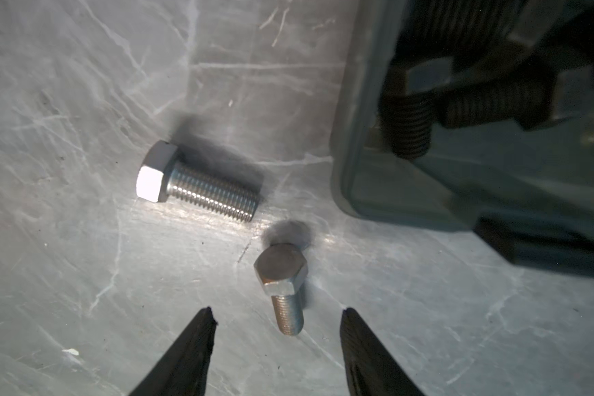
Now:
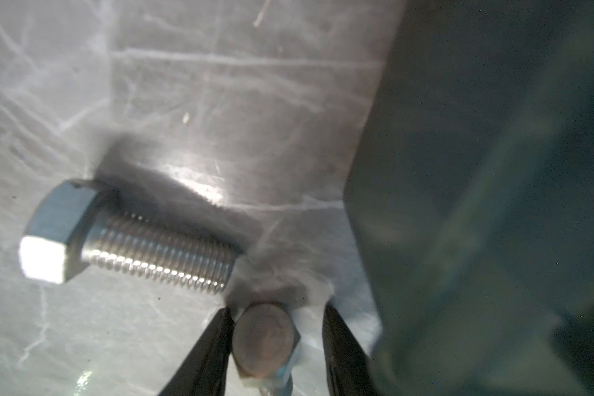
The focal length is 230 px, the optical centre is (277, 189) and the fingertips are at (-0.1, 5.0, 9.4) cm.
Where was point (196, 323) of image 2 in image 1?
[228, 266]
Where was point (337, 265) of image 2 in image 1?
[331, 209]
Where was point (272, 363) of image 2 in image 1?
[284, 274]
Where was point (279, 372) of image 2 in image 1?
[290, 280]
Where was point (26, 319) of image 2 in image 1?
[103, 266]
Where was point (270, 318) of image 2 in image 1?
[284, 251]
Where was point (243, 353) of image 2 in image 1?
[264, 268]
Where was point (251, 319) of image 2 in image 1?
[271, 252]
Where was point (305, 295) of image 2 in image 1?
[310, 237]
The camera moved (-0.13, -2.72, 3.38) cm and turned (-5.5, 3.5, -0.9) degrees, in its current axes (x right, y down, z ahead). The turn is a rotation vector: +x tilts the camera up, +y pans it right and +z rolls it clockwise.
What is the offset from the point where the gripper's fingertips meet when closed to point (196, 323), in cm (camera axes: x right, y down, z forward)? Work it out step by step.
In image 1: (228, 266)
Lens distortion: small
Corrected for the turn = (228, 266) rotated by (5.5, -3.5, 0.9) degrees = (214, 242)
Disparity in y = 242 - 323 = -81 px
Pixels from centre = 242 - 189 = 53 px
Depth = (focal length · move down - pixels from centre · move ahead) / disparity = (230 · (-2.72) - 53 · 3.38) / (-81) = (-625.6 - 179.14) / (-81) = -804.74 / (-81) = 9.9 cm
Right of the camera ≈ -3.5 cm
Down from the camera ≈ 5.4 cm
From the fingertips = (right, down, depth) - fingertips = (-3.5, 5.4, 9.9) - (-0.1, 5.0, 9.4) = (-3.4, 0.4, 0.5) cm
If I closed now, would that point be between the fingertips? maybe
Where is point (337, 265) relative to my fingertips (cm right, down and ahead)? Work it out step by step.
In image 1: (331, 209)
Lens distortion: small
Corrected for the turn = (331, 209) rotated by (5.5, -3.5, 0.9) degrees = (316, 187)
Disparity in y = 187 - 265 = -78 px
Pixels from centre = 187 - 189 = -2 px
Depth = (focal length · move down - pixels from centre · move ahead) / disparity = (230 · (-2.72) - (-2) · 3.38) / (-78) = (-625.6 - (-6.76)) / (-78) = -618.84 / (-78) = 7.9 cm
Right of the camera = (x - centre x) · depth / focal length = (337 - 277) · 7.9 / 230 = 2.1 cm
Down from the camera = (y - centre y) · depth / focal length = (265 - 189) · 7.9 / 230 = 2.6 cm
From the fingertips = (right, down, depth) - fingertips = (2.1, 2.6, 7.9) - (-0.1, 5.0, 9.4) = (2.2, -2.4, -1.5) cm
If I closed now, would that point be between the fingertips? no
